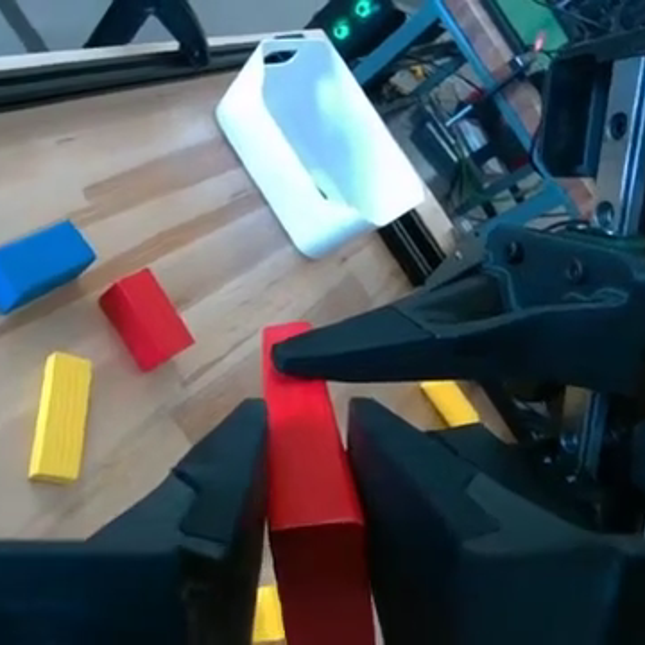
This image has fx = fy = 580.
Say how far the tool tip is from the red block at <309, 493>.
Around 1.6 cm.
